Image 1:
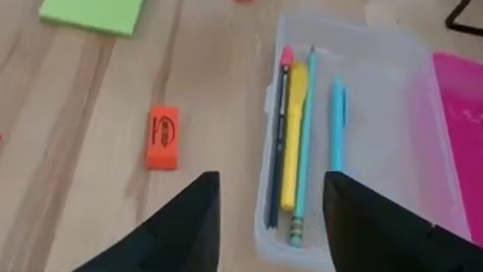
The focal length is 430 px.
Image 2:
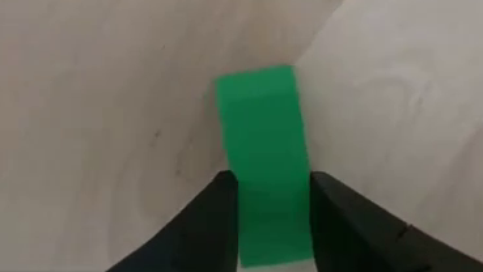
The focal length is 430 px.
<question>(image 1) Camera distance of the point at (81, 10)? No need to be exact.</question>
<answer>34 centimetres</answer>
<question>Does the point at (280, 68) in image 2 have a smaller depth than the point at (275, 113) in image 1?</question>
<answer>yes</answer>
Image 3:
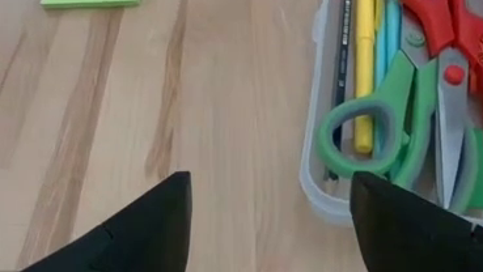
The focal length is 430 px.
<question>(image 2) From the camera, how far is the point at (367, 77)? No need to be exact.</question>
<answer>11 centimetres</answer>
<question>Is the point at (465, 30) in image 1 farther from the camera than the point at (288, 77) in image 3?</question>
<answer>yes</answer>
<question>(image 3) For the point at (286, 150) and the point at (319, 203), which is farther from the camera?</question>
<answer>the point at (286, 150)</answer>
